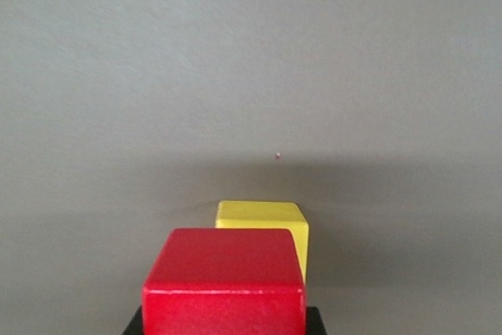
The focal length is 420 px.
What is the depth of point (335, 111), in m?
0.261
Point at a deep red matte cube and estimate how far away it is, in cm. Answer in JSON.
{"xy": [223, 289], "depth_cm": 13.0}
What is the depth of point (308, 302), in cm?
28.2
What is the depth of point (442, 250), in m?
0.279
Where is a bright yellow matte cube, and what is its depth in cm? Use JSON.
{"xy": [235, 213], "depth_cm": 23.7}
